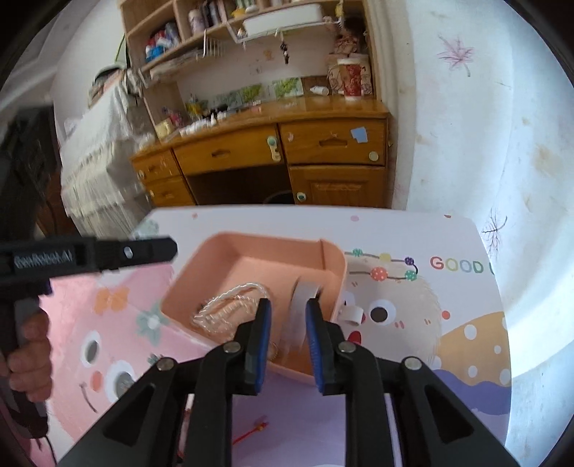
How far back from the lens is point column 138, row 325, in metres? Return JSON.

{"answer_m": 0.241}

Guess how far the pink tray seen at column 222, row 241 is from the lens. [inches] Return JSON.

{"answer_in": 10.7}

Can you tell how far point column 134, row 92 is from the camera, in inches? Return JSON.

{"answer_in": 29.9}

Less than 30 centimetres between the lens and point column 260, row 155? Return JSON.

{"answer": false}

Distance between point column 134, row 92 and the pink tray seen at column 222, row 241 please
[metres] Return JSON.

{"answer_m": 1.247}

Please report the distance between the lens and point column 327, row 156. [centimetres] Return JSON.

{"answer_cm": 65.7}

